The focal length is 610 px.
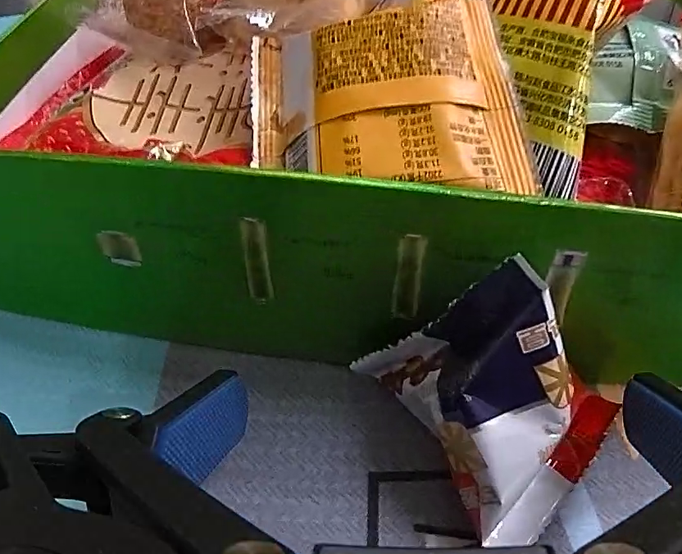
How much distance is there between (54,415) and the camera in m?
0.165

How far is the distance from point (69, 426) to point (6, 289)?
0.161ft

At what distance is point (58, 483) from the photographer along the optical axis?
0.302ft

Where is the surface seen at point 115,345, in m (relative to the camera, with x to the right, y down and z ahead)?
(-0.070, 0.022, 0.181)

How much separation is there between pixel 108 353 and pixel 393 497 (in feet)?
0.310

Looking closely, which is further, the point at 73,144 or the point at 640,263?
the point at 73,144

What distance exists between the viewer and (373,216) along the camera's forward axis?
130mm

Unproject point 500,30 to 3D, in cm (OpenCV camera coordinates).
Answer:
(4.3, -6.8, 15.5)

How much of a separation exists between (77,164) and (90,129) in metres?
0.052

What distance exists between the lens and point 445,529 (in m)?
0.144

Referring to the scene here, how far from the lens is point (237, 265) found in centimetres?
14.9

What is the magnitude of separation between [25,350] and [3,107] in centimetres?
8.1

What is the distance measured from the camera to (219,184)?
130 millimetres

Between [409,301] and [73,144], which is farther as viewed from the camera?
[73,144]

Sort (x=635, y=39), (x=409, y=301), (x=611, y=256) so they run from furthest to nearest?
(x=635, y=39) > (x=409, y=301) > (x=611, y=256)

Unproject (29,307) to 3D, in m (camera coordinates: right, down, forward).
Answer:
(-0.102, 0.011, 0.182)

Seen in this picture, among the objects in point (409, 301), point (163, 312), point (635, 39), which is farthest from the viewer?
point (635, 39)

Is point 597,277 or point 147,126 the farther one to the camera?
point 147,126

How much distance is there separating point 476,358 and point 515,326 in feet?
0.038

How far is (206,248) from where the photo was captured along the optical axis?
0.479 ft

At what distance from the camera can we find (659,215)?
117 mm

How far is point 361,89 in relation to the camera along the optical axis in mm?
145

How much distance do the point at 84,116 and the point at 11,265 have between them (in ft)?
0.168
